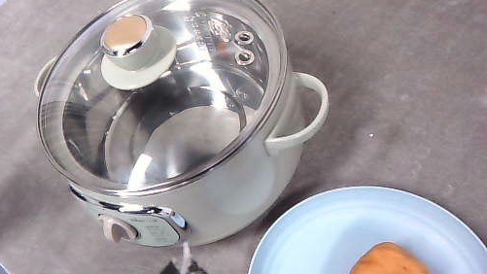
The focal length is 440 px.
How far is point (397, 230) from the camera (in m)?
0.396
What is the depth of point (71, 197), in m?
0.544
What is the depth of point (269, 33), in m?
0.384
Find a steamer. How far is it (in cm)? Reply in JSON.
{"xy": [186, 197], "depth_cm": 35.9}
